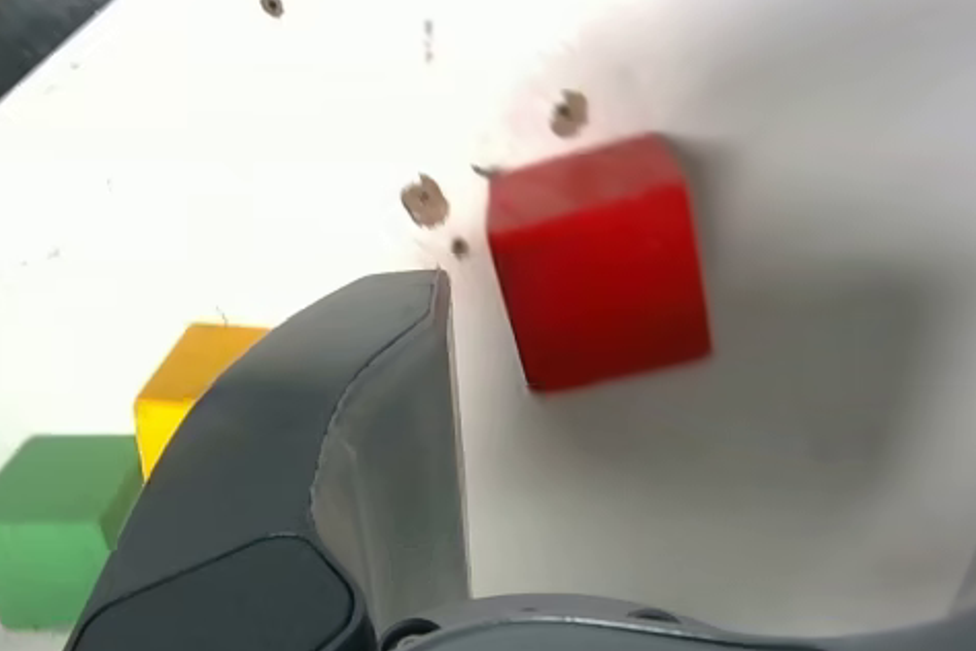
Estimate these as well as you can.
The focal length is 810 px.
(1) Suppose a light puff of air blows the red cube @ (x=591, y=229) slightly toward the camera's right. Do the red cube @ (x=591, y=229) and the green cube @ (x=42, y=528) end up closer together or further apart?
(A) closer together
(B) further apart
Solution: (B)
(2) If you removed whichever of the yellow cube @ (x=206, y=351) or the green cube @ (x=42, y=528) is further left in the image, which would remain?
(A) the yellow cube
(B) the green cube
Solution: (A)
(3) If the red cube @ (x=591, y=229) were pushed straight away from the yellow cube @ (x=206, y=351), which way would it move from the camera's view, right or left?
(A) right
(B) left
Solution: (A)
